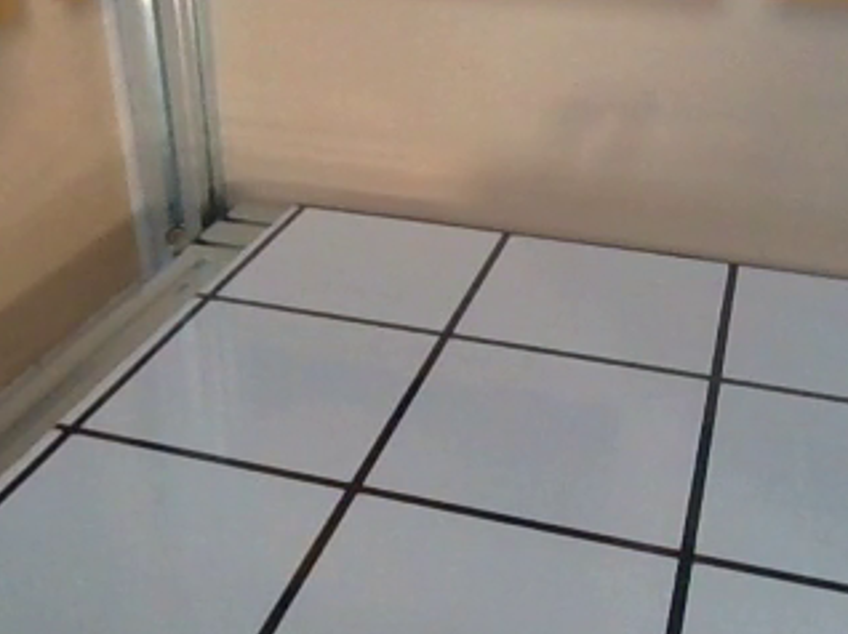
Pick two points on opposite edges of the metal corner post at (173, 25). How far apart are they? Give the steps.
True span ≈ 4.8 cm
Edge pixels: (108, 32), (209, 22)
Apparent span = √((209 - 108)² + (32 - 22)²) = 101 px
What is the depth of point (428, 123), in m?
0.496
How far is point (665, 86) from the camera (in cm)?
45.4
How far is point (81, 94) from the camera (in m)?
0.471
